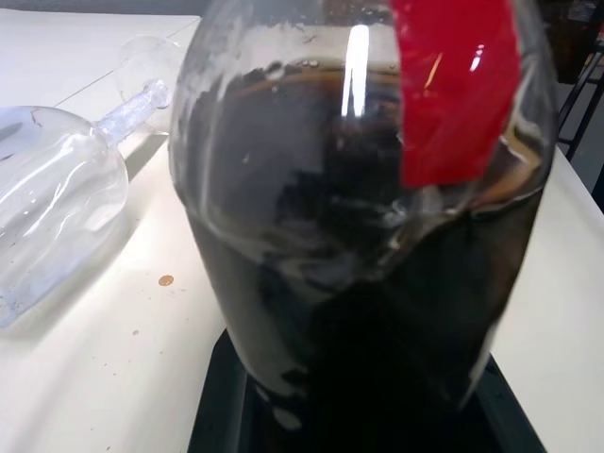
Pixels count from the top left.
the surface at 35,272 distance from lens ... 6 inches.
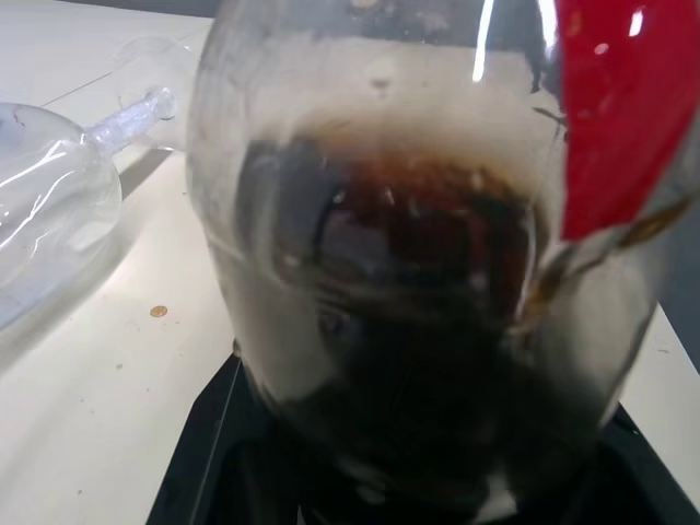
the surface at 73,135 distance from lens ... 7 inches.
